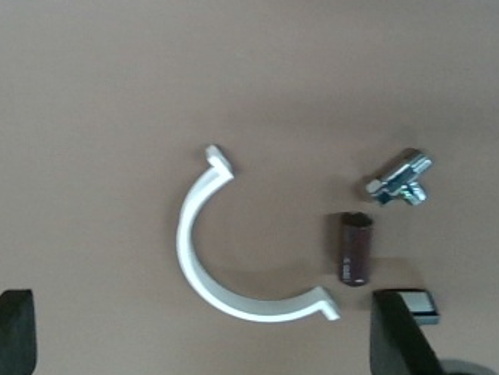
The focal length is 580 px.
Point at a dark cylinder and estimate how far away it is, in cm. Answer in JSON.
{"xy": [354, 223], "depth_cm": 50.6}
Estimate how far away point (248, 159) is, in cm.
51.1
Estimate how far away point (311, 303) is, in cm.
52.9
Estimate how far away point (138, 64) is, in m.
0.486
